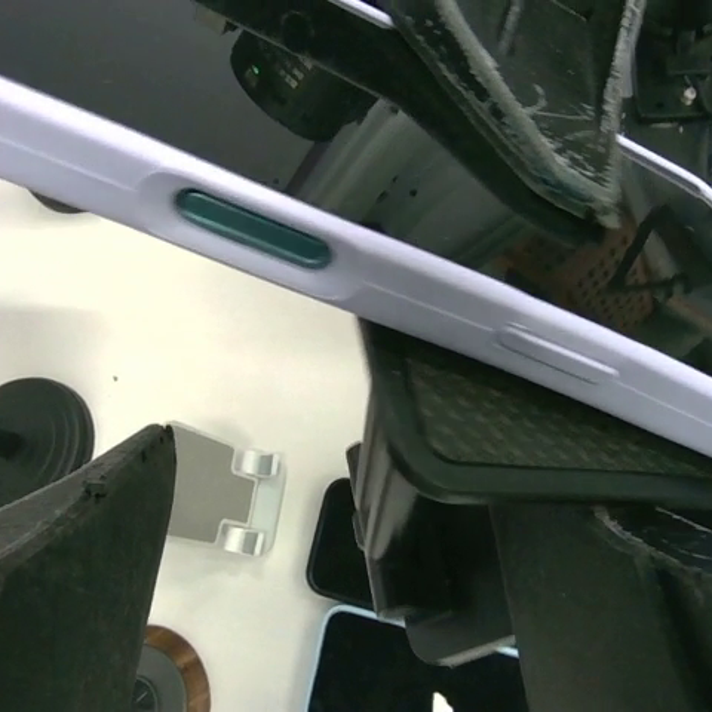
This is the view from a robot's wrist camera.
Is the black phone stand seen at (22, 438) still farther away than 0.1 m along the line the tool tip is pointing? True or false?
true

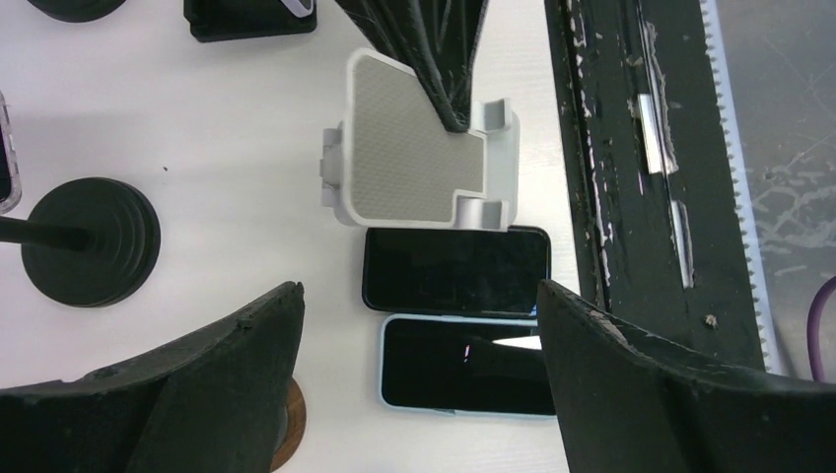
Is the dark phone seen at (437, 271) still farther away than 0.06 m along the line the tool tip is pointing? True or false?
true

